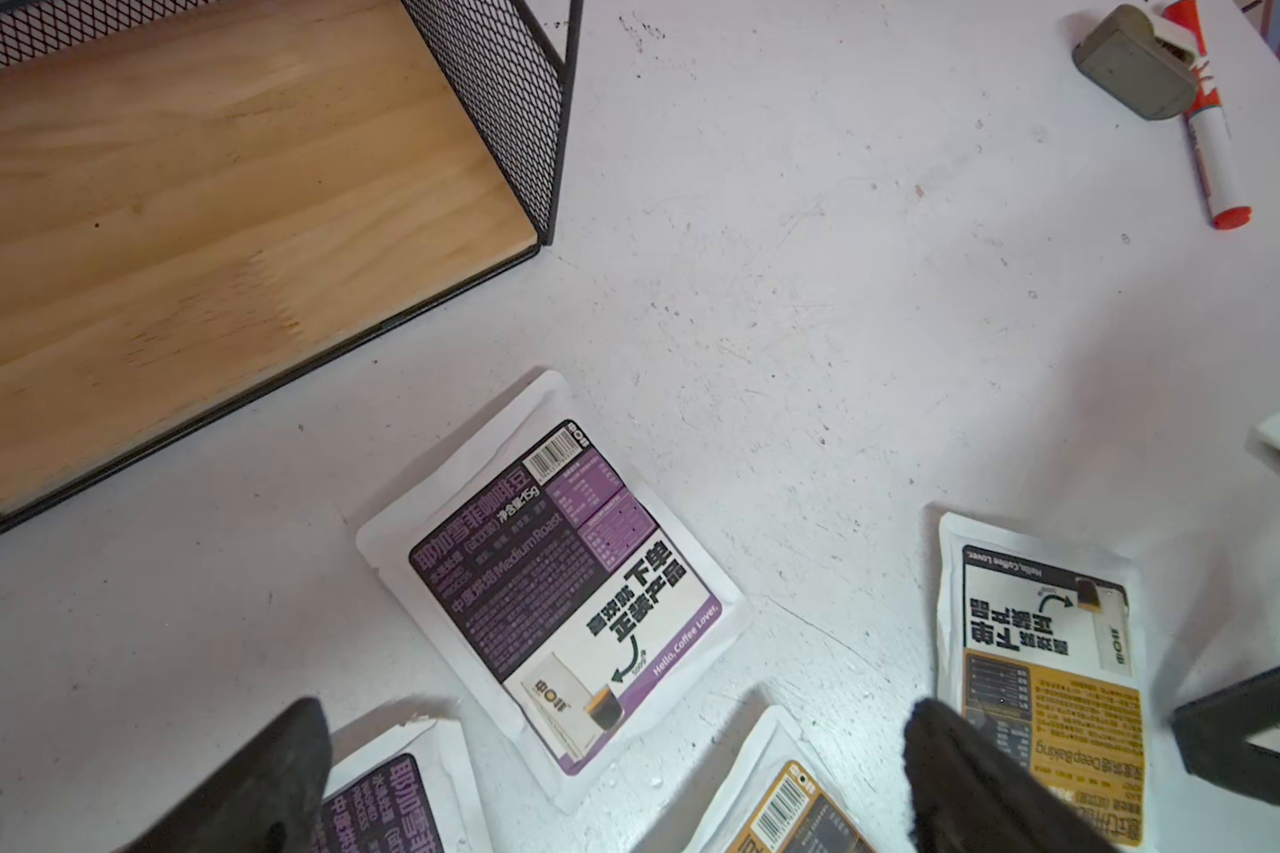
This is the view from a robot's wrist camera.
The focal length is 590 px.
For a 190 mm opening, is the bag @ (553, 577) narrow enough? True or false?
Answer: true
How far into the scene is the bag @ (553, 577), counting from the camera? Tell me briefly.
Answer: Somewhere near 220 mm.
